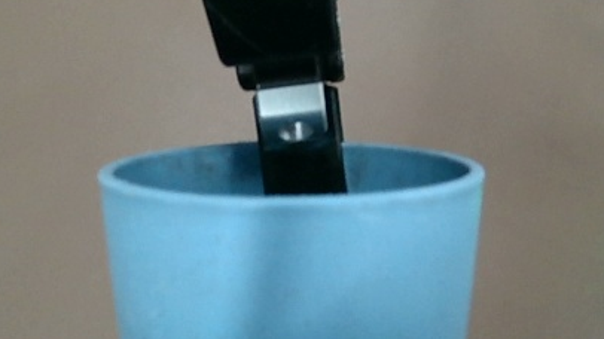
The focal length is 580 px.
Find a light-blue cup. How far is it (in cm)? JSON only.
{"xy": [293, 326], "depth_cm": 10.1}
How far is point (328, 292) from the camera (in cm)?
9.9
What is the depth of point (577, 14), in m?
0.74
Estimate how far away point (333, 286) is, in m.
0.10
